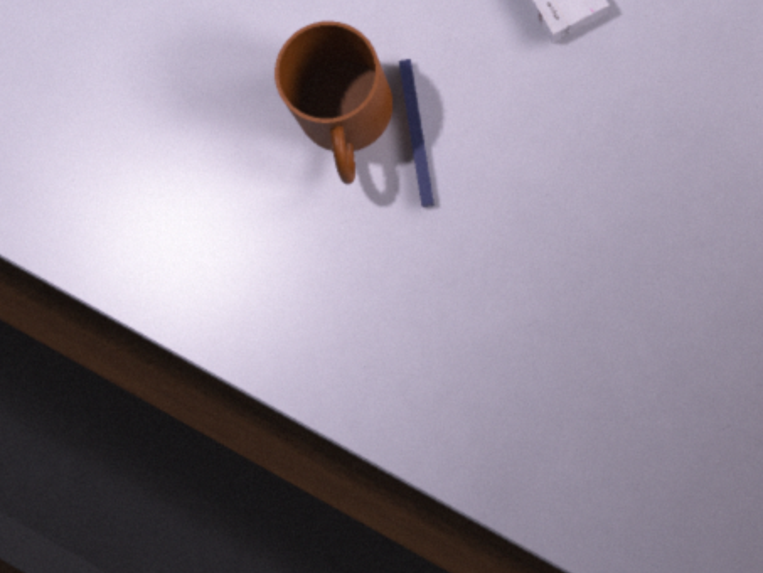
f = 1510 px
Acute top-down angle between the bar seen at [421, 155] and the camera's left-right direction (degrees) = 81
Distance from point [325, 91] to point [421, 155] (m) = 0.096
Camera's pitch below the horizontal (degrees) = 81
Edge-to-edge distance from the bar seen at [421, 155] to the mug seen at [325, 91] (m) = 0.010
